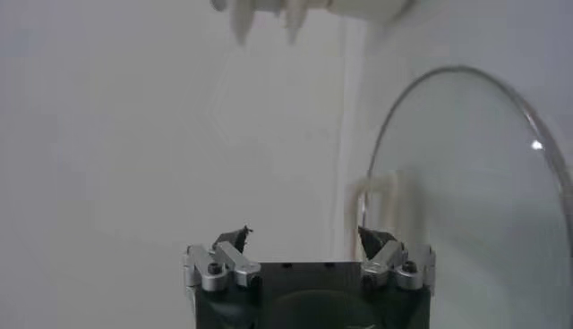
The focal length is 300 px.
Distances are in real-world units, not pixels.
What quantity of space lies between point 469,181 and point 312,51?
46.7 centimetres

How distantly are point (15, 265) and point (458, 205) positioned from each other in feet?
2.52

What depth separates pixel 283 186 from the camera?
1.986 feet

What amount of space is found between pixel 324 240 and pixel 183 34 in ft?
1.68

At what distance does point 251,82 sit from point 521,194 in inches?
20.16

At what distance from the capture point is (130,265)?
588mm

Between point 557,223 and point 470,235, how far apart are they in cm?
6.5

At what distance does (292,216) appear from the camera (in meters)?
0.61

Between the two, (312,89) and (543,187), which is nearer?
(543,187)

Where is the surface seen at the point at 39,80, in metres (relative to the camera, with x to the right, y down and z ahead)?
(-0.481, -0.166, 0.564)

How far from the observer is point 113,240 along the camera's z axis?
0.58 meters

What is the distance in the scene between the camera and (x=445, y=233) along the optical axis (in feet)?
0.80

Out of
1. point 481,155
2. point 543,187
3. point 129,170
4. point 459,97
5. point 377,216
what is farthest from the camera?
point 129,170

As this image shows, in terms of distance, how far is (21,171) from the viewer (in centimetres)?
56.7

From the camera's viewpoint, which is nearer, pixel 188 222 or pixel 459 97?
pixel 459 97

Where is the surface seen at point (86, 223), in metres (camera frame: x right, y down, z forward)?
(-0.400, 0.114, 0.580)

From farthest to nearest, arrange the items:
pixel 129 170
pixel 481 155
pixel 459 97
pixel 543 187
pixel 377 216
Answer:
pixel 129 170 → pixel 377 216 → pixel 459 97 → pixel 481 155 → pixel 543 187

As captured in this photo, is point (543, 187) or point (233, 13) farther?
point (233, 13)

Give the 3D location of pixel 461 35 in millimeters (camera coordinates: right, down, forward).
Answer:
(139, -105, 234)

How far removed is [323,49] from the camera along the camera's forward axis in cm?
60.8

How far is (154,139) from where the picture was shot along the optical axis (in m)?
0.59

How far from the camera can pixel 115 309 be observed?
0.59 meters

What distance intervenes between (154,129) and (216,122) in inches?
4.83
